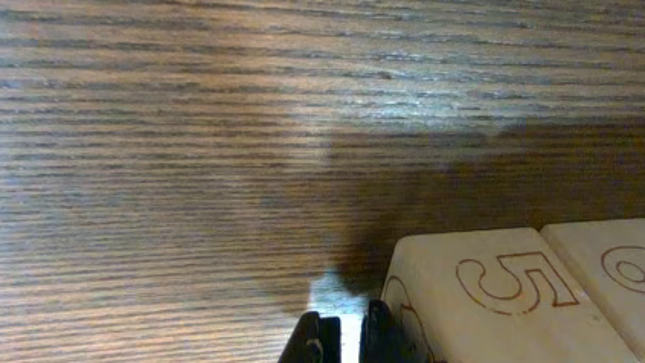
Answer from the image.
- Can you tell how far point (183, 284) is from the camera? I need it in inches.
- 3.5 in.
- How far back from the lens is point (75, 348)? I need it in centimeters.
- 9.3 cm.
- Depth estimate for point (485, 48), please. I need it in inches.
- 2.8 in.
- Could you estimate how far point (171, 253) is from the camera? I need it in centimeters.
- 8.4 cm.
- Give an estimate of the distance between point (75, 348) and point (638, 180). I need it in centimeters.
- 11.3 cm.
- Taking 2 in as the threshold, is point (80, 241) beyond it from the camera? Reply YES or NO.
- YES.
